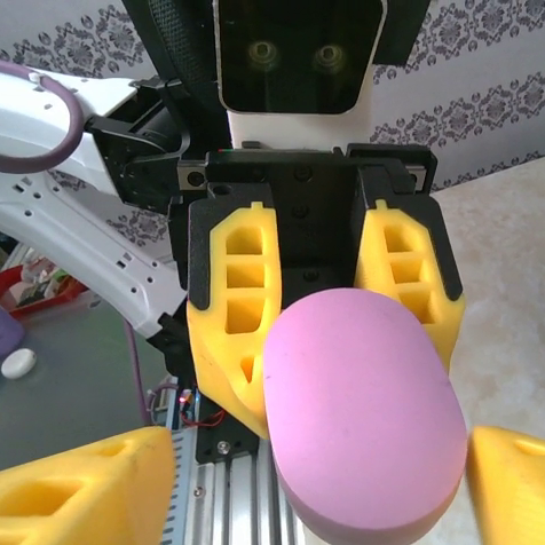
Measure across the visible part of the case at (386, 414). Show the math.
Physical size ~ 3.8 cm
Opposite edges: (269, 438), (457, 400)
Size in the image = sqrt((457 - 269)**2 + (438 - 400)**2) = 192 px
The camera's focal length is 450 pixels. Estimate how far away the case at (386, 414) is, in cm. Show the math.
Depth = focal length * physical size / size in the image = 450 * 3.8 / 192 = 8.9 cm
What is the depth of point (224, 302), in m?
0.121
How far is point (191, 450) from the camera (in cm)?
50.4
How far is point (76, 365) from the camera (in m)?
0.667
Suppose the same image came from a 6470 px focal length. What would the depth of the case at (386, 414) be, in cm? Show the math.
Depth = focal length * physical size / size in the image = 6470 * 3.8 / 192 = 128.1 cm
